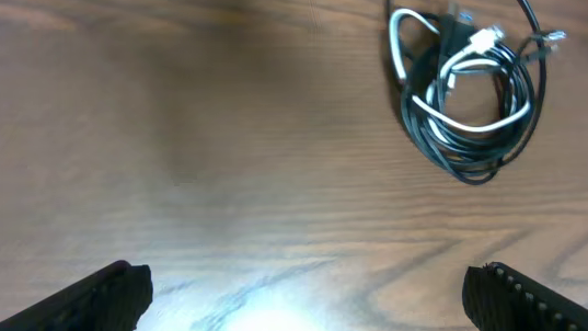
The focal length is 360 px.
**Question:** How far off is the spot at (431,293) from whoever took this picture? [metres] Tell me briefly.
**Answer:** Depth: 0.296 metres.

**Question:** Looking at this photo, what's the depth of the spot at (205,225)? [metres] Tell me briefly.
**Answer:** Estimated at 0.262 metres.

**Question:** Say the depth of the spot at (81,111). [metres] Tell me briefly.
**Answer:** That's 0.249 metres.

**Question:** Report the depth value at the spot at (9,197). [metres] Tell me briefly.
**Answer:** Maybe 0.238 metres.

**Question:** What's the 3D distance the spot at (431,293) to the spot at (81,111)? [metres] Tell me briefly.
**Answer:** Looks like 0.303 metres.

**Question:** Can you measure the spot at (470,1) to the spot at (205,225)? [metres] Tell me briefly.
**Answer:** It comes to 0.308 metres.

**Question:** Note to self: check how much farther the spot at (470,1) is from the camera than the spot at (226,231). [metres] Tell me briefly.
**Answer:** About 0.056 metres.

